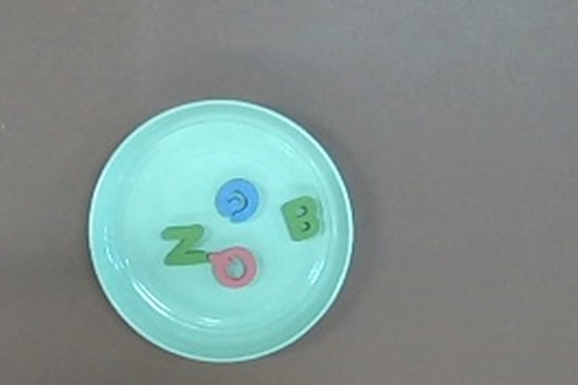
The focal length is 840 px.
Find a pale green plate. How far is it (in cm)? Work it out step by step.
Position in the image: (220, 227)
Opposite edges: (179, 107), (262, 355)
Span in pixels = √((262 − 179)² + (355 − 107)²) = 262 px
Actual span ≈ 19.7 cm
Distance = focal length × actual span / span in pixels = 840 × 19.7 / 262 = 63.2 cm
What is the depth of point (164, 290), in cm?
66.2
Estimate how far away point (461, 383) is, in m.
0.676
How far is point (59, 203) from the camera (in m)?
0.656
